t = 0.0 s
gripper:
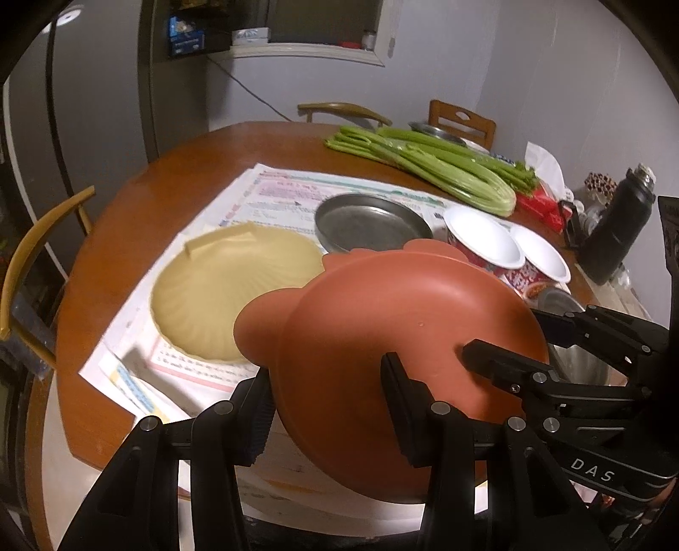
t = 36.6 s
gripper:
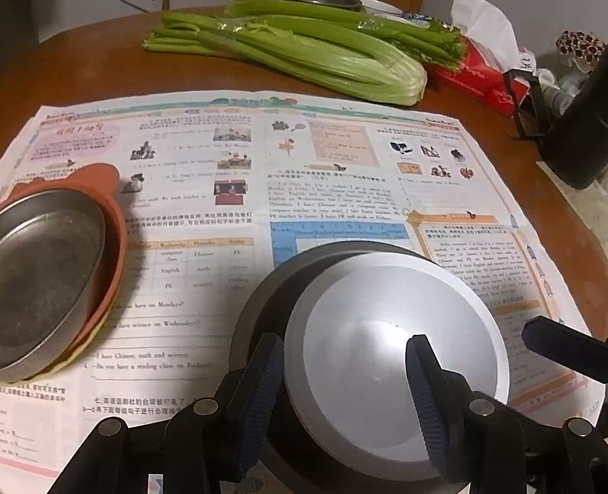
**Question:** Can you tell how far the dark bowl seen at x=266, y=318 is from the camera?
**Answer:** Approx. 15.3 cm.

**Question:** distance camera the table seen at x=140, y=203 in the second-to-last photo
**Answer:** Approx. 30.2 cm.

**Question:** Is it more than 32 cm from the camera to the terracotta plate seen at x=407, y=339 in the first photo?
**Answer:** No.

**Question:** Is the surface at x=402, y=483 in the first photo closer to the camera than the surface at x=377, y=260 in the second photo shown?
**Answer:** Yes.

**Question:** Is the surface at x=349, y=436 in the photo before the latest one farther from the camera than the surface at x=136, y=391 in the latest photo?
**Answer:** No.

